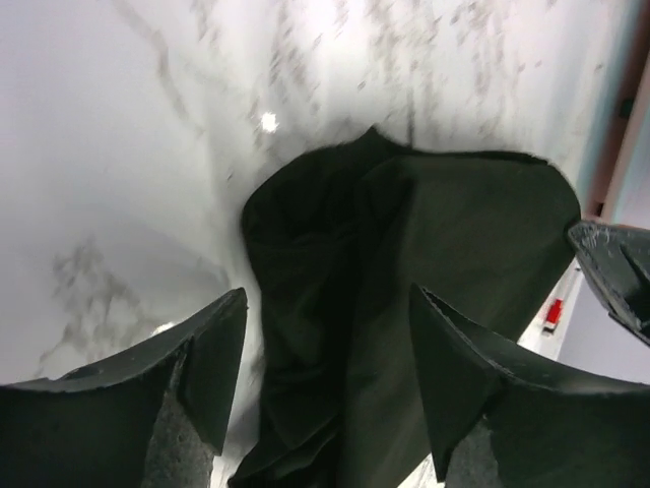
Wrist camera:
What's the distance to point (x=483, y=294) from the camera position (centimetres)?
It's about 22 cm away.
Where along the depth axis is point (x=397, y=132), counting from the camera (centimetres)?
Somewhere near 19 cm.
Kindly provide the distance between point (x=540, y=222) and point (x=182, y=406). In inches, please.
Around 9 in.
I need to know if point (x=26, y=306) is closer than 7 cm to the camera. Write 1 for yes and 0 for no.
0
